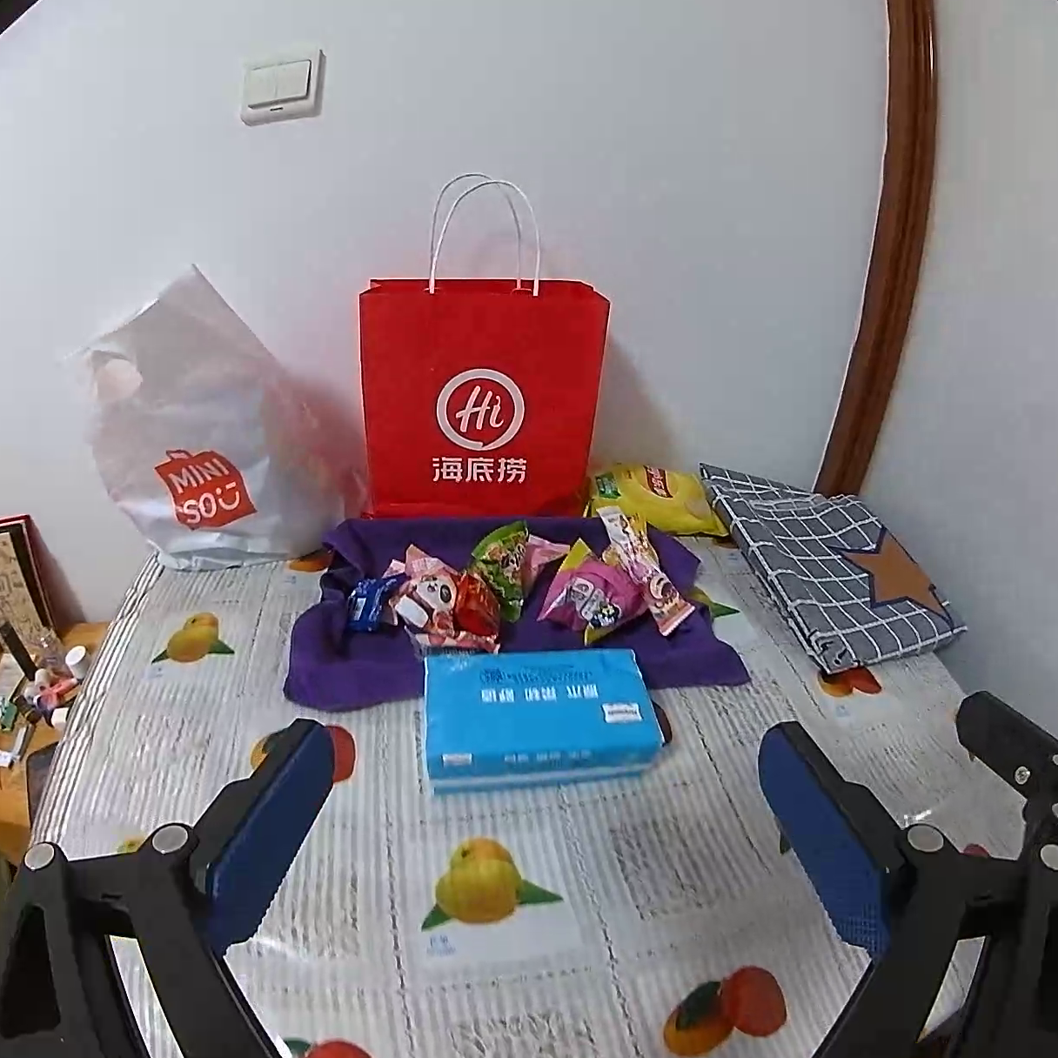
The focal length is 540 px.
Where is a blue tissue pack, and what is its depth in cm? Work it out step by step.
Location: (544, 715)
Edge pixels: (426, 724), (653, 707)
Size in the image = √((653 - 426)² + (724 - 707)²) = 228 px
Physical size ≈ 15.1 cm
Depth = focal length · physical size / size in the image = 540 · 15.1 / 228 = 35.8 cm
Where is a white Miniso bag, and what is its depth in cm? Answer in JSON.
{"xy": [205, 440], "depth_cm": 39.4}
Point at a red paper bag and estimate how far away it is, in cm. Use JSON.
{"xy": [480, 373], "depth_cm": 46.9}
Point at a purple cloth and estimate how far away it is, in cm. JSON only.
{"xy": [336, 668], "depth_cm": 37.5}
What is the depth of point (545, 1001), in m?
0.23
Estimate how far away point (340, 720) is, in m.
0.38
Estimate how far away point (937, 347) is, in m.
0.54
